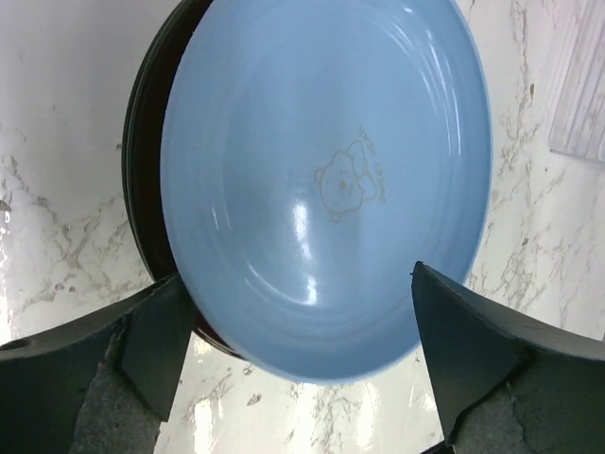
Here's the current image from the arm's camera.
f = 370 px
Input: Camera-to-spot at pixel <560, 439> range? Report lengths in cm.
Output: Somewhere near 6.5 centimetres.
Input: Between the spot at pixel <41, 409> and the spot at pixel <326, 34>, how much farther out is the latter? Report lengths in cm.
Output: Roughly 10.3 centimetres.
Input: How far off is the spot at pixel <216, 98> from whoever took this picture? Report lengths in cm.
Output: The spot at pixel <216, 98> sits about 13.7 centimetres away.
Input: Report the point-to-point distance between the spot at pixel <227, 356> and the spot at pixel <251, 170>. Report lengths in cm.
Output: 13.4 centimetres
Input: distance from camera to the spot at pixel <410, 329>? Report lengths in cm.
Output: I'd estimate 20.4 centimetres.
